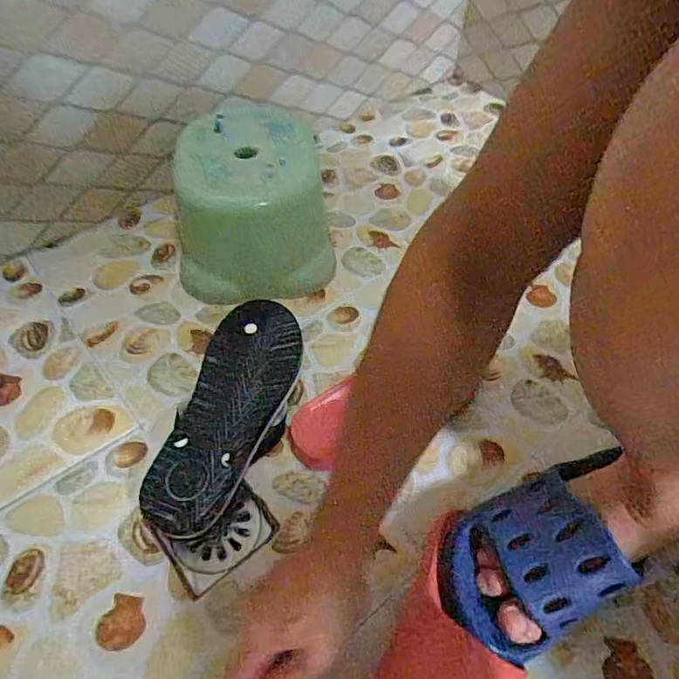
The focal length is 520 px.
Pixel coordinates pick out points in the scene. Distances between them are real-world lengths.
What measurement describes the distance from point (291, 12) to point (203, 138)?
269 millimetres

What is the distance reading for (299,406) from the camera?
581 millimetres

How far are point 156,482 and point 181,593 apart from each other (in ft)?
0.334

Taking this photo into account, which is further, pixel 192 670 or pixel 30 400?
pixel 30 400

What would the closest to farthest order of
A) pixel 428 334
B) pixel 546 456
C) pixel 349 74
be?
pixel 428 334 → pixel 546 456 → pixel 349 74

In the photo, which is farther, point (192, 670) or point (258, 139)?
point (258, 139)

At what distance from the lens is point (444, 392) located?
352 mm

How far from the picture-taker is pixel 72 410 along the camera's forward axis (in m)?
0.573

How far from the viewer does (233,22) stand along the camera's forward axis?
71.5 cm

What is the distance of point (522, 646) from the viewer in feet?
1.313

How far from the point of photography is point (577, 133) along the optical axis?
25.4 cm

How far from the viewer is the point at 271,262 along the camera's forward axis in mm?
643

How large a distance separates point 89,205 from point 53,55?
193 millimetres

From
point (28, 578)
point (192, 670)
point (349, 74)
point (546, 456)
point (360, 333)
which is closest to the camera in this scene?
point (192, 670)

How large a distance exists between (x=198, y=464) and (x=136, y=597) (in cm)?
12.4

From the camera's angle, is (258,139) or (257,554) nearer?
(257,554)

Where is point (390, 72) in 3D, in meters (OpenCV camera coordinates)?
(0.094, -0.492, 0.949)

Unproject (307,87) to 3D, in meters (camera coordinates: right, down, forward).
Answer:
(-0.053, -0.418, 0.858)

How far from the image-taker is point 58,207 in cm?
72.0

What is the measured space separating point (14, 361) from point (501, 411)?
56.9cm

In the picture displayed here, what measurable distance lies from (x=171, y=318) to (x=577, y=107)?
0.529 metres

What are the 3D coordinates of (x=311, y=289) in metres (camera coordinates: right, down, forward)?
(-0.038, -0.066, 0.684)

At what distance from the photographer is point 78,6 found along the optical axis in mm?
596
